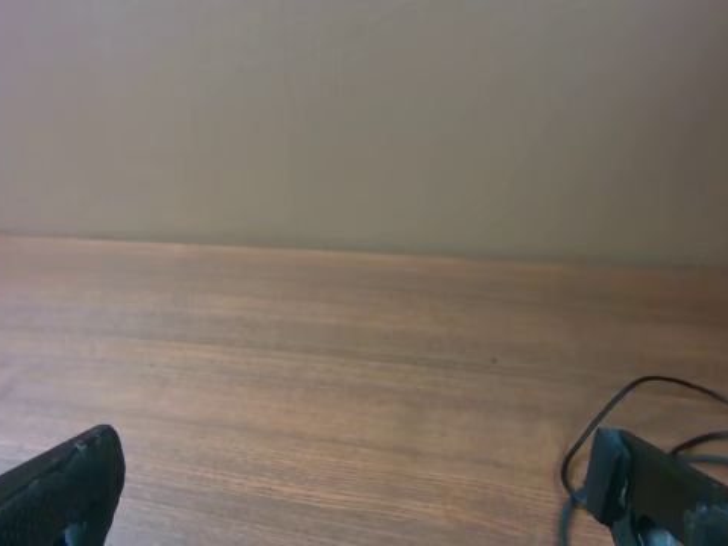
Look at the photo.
Kindly provide the distance between point 302,120 and point 328,61. Give it in centimetres. -> It comes to 7 centimetres.
Is point 704,480 out past 3 centimetres from the camera? -> yes
From point 200,393, how far is point 704,480? Give it in centimetres. -> Roughly 38 centimetres.
